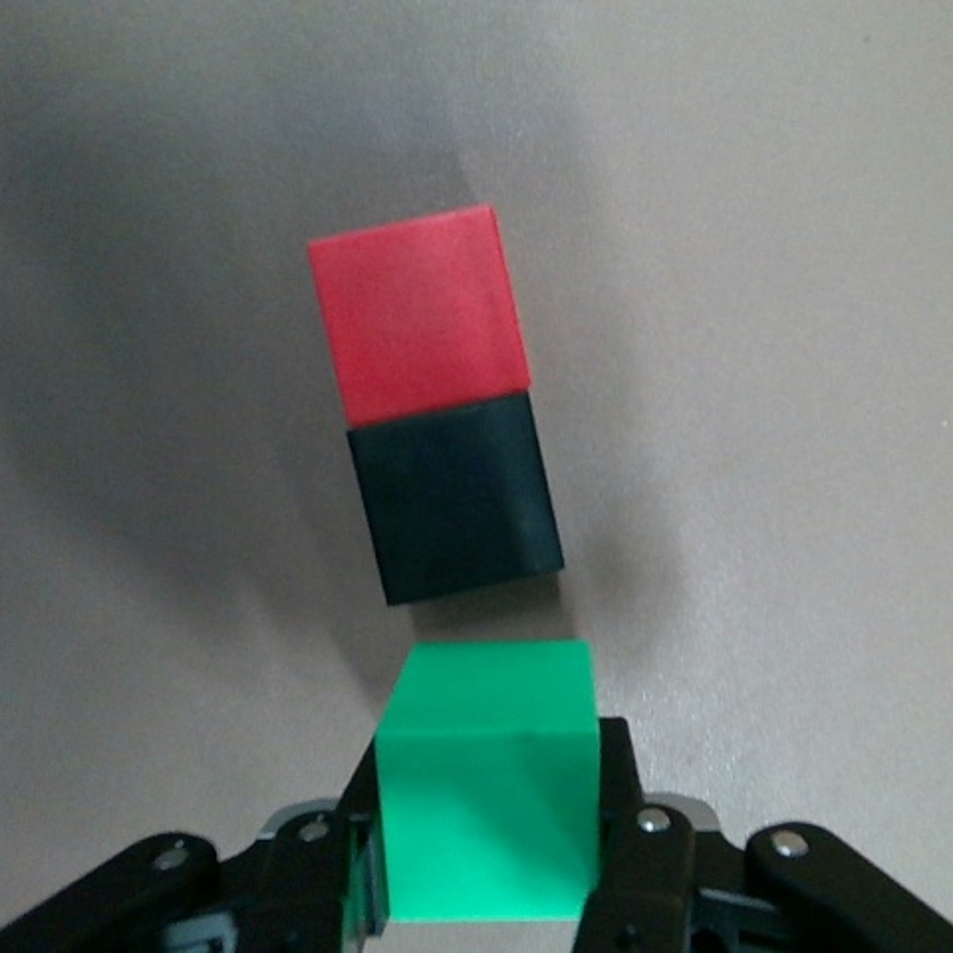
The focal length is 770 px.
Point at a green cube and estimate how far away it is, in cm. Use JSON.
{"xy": [491, 805], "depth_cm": 12.0}
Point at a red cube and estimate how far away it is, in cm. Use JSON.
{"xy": [419, 316], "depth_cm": 12.7}
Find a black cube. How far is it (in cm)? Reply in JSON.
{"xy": [453, 495], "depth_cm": 13.4}
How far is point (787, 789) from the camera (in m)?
0.184
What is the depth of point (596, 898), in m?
0.092
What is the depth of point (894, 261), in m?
0.177
